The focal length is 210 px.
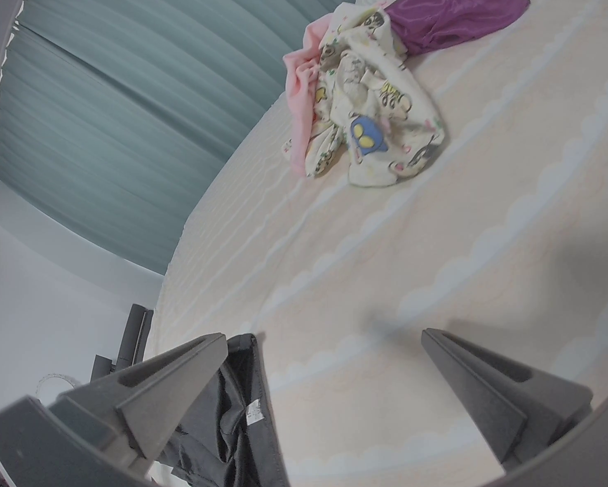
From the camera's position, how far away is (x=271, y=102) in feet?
4.163

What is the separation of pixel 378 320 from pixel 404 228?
0.225 ft

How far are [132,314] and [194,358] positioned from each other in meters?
2.583

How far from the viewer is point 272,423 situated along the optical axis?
0.527ft

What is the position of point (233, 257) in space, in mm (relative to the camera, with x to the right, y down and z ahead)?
(-127, 26, 381)

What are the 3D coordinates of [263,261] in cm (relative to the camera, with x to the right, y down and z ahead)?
(-5.5, 2.5, 28.9)

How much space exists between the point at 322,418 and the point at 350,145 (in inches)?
9.50

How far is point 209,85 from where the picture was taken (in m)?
1.126

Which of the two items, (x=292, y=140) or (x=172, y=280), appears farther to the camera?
(x=172, y=280)

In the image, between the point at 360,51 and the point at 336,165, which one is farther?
the point at 336,165

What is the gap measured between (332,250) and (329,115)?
16.5cm

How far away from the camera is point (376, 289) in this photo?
147 millimetres

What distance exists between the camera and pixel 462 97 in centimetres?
14.2

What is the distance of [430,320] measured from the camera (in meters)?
0.109

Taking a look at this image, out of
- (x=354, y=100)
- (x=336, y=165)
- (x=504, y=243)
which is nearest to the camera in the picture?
(x=504, y=243)

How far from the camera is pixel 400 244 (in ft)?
0.477

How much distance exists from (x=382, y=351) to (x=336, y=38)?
29.0 cm

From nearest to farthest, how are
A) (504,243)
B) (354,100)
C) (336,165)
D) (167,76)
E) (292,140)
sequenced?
(504,243), (354,100), (336,165), (292,140), (167,76)

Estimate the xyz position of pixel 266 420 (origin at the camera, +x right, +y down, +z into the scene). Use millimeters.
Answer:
(-36, 162, 165)

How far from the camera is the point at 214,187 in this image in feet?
3.526

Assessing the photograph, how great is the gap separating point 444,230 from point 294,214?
0.187 m

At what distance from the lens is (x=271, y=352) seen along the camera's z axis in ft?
0.668

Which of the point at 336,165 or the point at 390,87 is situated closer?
the point at 390,87
